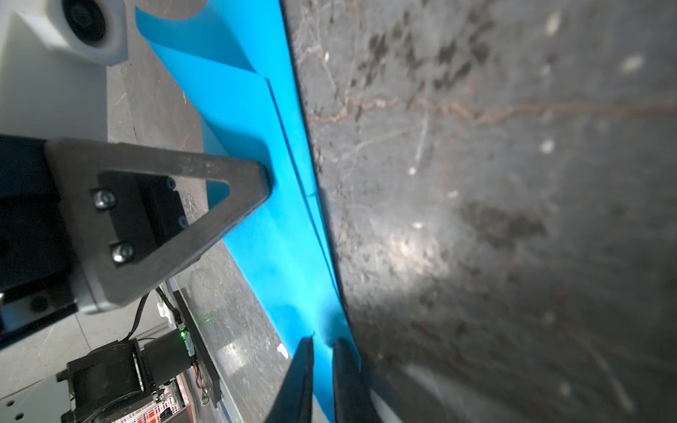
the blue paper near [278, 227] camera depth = 110 mm.
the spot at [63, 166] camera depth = 83 mm.
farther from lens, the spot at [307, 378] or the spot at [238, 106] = The spot at [238, 106].
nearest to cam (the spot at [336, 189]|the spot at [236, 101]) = The spot at [336, 189].
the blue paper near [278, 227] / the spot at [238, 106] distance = 53 mm.
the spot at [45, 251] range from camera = 82 mm.
